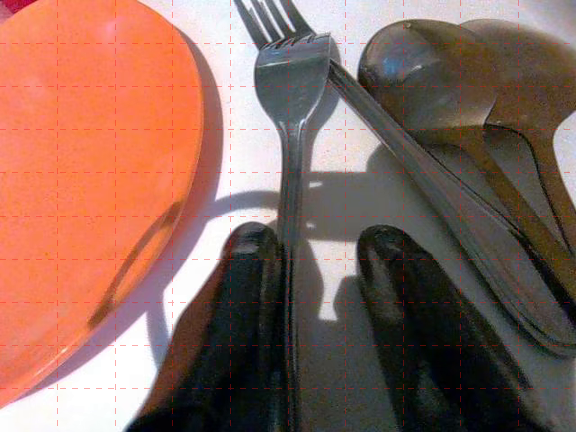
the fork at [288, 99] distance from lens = 12.8 cm
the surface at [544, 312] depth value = 9.0 cm
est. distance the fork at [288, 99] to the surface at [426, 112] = 4.6 cm
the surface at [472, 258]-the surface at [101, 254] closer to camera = The surface at [472, 258]
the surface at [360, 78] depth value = 13.4 cm
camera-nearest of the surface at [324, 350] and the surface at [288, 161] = The surface at [324, 350]
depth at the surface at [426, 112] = 11.7 cm
